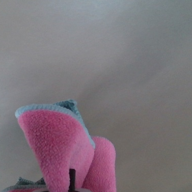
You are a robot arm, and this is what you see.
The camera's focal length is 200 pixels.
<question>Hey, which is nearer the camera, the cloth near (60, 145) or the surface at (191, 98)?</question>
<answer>cloth near (60, 145)</answer>
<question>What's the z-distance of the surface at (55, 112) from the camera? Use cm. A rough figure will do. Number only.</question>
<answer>14</answer>
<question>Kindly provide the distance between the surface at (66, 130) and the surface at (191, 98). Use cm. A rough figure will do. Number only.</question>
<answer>35</answer>
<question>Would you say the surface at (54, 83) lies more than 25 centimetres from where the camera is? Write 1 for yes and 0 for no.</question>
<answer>1</answer>
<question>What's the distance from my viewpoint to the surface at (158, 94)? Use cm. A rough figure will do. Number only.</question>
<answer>40</answer>
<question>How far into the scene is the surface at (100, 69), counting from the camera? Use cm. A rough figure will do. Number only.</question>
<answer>37</answer>
